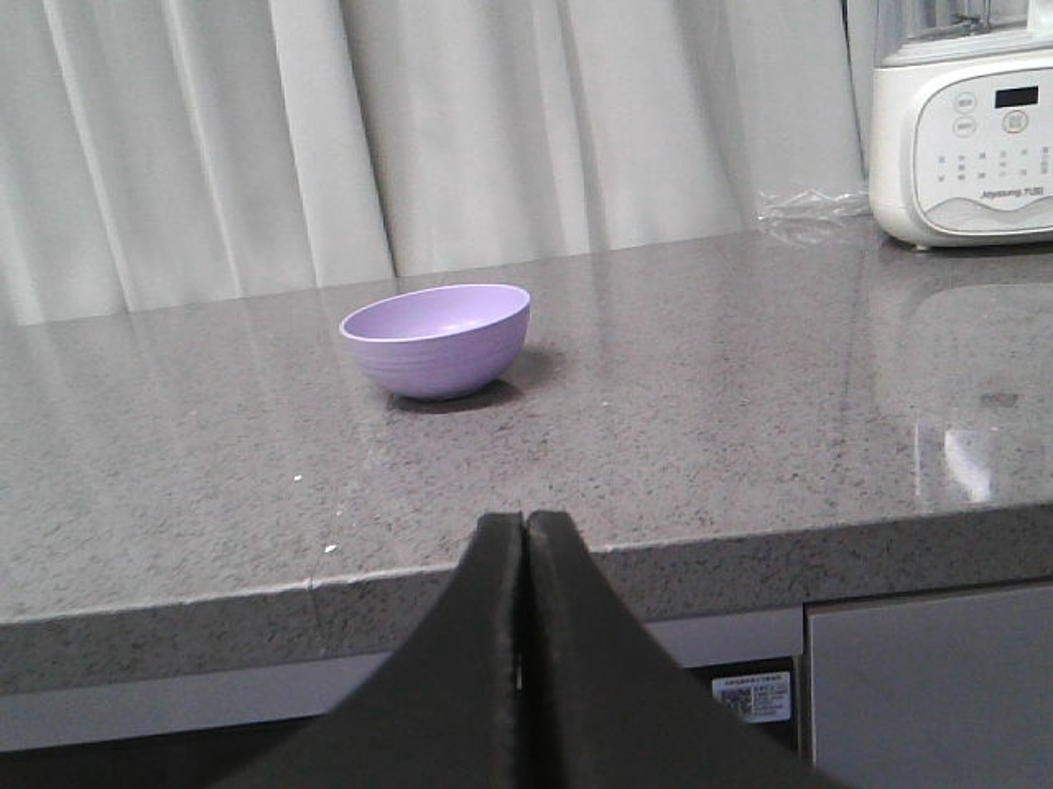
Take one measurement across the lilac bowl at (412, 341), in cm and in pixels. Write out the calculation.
Physical span ~ 11.3 cm
Edges: (351, 341), (522, 341)
Apparent span = 522 - 351 = 171 px
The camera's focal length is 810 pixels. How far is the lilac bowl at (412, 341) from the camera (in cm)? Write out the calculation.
Distance = focal length * physical span / apparent span = 810 * 11.3 / 171 = 53.5 cm
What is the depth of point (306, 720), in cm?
41.1
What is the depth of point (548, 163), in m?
0.954
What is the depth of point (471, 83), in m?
0.919
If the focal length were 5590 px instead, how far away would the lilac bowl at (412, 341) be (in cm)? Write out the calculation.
Distance = focal length * physical span / apparent span = 5590 * 11.3 / 171 = 369.4 cm
